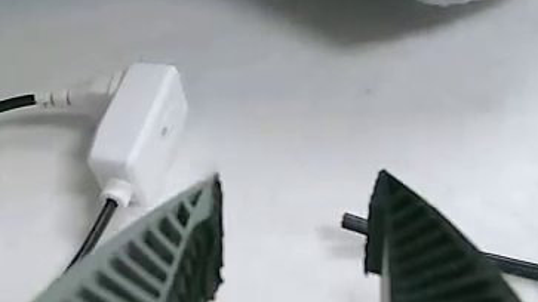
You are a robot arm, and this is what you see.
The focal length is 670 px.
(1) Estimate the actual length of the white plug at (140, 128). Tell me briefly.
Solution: I'd guess 52mm.
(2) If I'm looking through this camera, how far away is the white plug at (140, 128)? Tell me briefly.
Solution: Roughly 229mm.
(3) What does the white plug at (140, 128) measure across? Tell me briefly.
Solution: 28mm
